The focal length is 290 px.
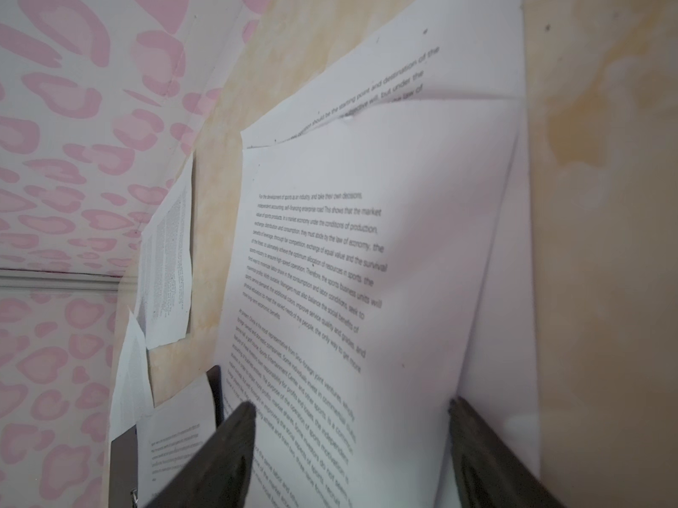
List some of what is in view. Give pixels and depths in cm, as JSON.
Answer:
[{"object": "top sheet", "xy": [370, 272], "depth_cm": 13.0}]

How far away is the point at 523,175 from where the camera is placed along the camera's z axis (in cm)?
8.8

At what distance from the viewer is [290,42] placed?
8.40 inches

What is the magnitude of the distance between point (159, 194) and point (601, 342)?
593mm

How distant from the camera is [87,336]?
2.349 ft

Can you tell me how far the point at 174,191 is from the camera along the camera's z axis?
409mm

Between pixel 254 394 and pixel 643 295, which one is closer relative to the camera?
pixel 643 295

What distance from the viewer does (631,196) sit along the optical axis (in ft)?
0.23

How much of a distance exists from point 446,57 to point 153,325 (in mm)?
457

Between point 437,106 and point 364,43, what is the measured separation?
0.222 feet

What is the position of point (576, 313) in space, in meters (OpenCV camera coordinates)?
(0.065, 0.015, 0.074)

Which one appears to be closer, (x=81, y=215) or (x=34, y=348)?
(x=81, y=215)

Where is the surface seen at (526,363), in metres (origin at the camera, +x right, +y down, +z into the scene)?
(0.055, 0.030, 0.082)

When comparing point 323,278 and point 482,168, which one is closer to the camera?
point 482,168

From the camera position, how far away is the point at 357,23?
0.521ft

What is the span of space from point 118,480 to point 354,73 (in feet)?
2.10

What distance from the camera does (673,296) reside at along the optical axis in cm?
6.2

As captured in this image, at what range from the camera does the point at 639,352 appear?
65 mm
